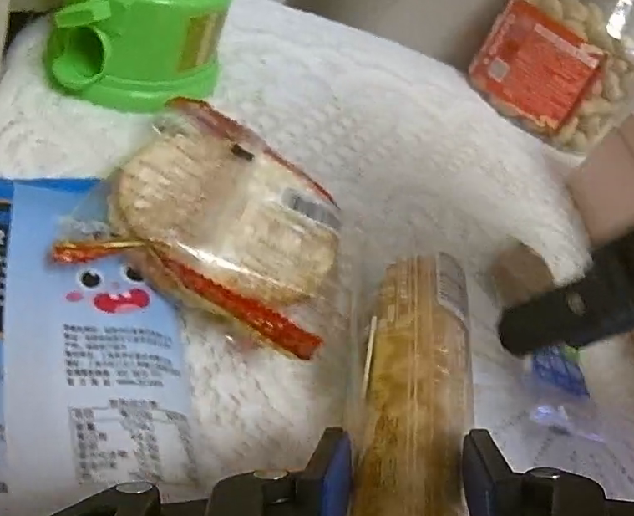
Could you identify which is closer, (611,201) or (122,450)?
(122,450)

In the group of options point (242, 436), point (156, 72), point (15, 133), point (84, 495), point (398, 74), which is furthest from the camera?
point (398, 74)

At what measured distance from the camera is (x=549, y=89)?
1.291ft

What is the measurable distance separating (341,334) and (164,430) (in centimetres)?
7.9

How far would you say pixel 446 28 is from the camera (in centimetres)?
43.4

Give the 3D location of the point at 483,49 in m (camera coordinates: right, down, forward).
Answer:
(0.116, -0.152, 0.429)

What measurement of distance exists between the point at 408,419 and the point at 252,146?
0.115m

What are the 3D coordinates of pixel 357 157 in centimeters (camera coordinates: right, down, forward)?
(1.9, -4.8, 29.8)

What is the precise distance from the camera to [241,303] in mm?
178

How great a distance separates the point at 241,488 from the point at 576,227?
0.999 ft

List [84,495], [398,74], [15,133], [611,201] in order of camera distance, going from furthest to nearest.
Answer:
[398,74]
[611,201]
[15,133]
[84,495]

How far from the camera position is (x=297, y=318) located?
208 millimetres

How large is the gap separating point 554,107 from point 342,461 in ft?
1.131

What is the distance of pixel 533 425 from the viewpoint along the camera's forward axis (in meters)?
0.221

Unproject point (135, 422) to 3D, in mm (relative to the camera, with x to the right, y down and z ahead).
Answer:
(-46, 40, 150)

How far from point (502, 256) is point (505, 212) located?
0.041m

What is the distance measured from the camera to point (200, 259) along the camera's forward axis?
0.575 feet

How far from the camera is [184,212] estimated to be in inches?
7.21

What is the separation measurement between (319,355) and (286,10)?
0.274 meters

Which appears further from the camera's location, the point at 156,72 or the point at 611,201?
the point at 611,201

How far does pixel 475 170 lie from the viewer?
341 mm

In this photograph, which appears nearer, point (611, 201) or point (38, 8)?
point (38, 8)

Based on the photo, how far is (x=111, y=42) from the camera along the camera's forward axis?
0.775 ft
